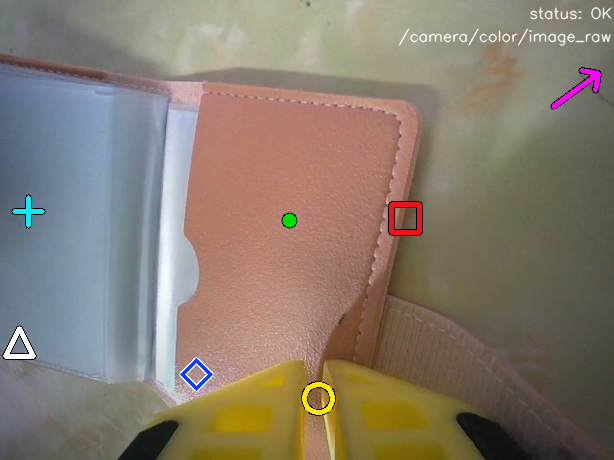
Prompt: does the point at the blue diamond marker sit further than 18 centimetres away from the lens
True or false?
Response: false

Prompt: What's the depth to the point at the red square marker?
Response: 8.2 centimetres

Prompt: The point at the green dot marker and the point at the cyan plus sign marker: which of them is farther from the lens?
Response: the point at the cyan plus sign marker

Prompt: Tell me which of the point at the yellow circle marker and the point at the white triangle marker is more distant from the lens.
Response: the point at the white triangle marker

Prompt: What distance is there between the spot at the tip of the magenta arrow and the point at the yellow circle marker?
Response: 8.8 centimetres

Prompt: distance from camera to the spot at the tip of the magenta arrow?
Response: 6.3 centimetres

